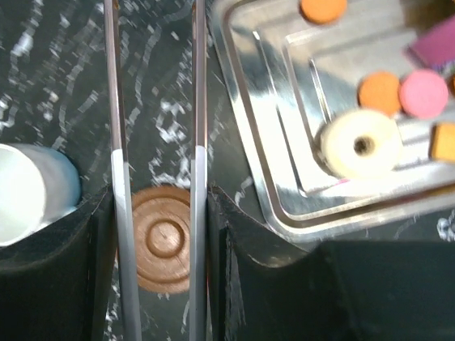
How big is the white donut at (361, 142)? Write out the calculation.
Actual span ≈ 6.8 cm
Edge pixels: (321, 146), (401, 140)
Span in pixels = √((401 - 321)² + (146 - 140)²) = 80 px
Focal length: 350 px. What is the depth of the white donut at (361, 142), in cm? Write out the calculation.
Distance = focal length × actual span / span in pixels = 350 × 6.8 / 80 = 29.8 cm
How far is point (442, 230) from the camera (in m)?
0.33
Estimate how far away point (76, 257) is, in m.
0.08
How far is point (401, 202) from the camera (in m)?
0.33
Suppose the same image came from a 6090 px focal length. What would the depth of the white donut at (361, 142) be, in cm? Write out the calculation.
Distance = focal length × actual span / span in pixels = 6090 × 6.8 / 80 = 517.6 cm
